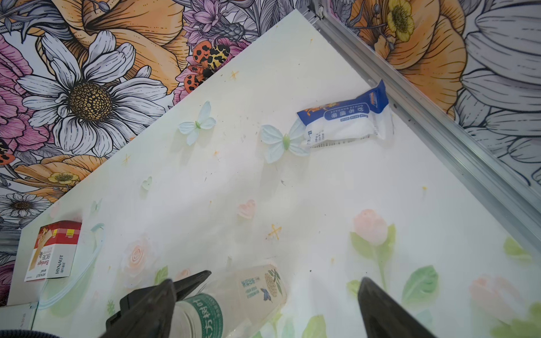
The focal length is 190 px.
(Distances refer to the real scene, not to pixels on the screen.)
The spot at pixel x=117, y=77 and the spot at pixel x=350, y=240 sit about 0.572 m from each other.
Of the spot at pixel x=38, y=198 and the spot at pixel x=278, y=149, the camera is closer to the spot at pixel x=278, y=149.
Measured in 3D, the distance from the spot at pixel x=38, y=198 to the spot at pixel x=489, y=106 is 1.070 m.
